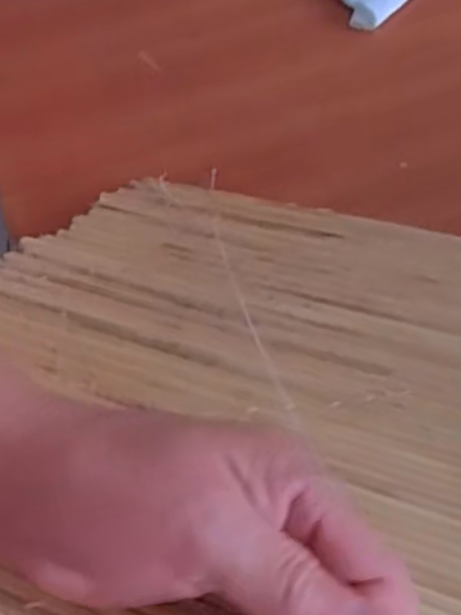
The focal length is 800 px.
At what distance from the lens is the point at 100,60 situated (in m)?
0.854

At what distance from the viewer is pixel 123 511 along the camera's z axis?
0.207 meters

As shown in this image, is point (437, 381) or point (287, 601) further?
point (437, 381)

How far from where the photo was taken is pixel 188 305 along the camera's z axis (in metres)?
0.481

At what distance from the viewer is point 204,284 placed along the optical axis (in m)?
0.516

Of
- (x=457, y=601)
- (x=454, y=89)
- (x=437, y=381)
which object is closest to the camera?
(x=457, y=601)

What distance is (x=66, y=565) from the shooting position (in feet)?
0.739

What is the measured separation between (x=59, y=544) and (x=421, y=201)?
21.84 inches

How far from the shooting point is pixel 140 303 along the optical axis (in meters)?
0.479

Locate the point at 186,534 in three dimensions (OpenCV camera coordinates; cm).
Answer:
(-1.1, 5.6, 19.9)

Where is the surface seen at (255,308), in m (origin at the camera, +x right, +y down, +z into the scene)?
(0.015, 0.000, 0.488)

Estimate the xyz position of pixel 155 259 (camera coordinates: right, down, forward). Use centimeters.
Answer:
(-5.0, -3.2, 53.5)

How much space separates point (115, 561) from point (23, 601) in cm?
7.6

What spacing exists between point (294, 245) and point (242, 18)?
16.16 inches

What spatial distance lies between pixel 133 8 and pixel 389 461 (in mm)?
715

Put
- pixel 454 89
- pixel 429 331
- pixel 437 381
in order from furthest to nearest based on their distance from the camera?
pixel 454 89 > pixel 429 331 > pixel 437 381

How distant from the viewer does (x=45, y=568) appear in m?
0.233

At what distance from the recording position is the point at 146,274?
0.513 metres

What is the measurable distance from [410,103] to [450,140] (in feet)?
0.201

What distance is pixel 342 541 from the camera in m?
0.215

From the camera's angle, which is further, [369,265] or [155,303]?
[369,265]

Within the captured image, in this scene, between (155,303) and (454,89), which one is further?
(454,89)

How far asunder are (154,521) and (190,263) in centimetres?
34.8
